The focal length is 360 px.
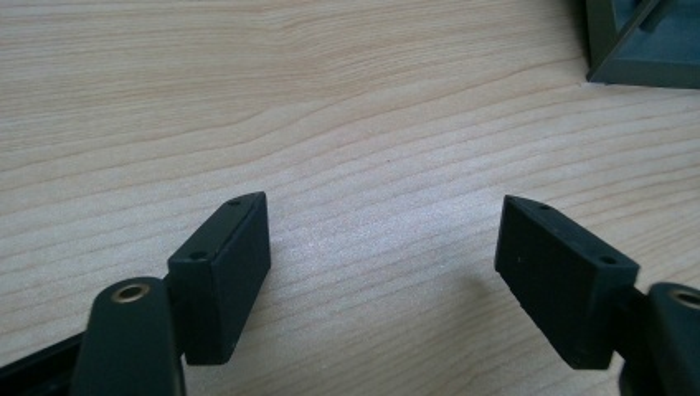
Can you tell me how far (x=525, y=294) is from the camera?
0.260 feet

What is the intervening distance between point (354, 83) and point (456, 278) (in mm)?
88

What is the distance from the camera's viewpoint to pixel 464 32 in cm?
17.4

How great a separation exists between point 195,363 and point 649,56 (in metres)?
0.203

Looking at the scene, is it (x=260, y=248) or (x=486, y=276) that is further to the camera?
(x=486, y=276)

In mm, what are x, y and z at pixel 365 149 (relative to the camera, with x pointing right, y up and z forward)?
(6, 18, 133)

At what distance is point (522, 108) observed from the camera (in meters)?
0.151

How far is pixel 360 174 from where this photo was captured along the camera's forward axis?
12.7 centimetres

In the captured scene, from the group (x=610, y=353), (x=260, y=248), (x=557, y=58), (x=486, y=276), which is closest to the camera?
(x=610, y=353)

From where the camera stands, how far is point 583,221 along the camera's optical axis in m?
0.125

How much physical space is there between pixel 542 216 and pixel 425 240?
45mm

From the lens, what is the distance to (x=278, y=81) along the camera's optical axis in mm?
146

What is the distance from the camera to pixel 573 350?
6.6 cm

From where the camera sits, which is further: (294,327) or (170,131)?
(170,131)

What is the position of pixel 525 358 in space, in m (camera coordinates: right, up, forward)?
(0.050, -0.046, 0.101)

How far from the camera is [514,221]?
82 mm

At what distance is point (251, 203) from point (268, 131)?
0.181ft
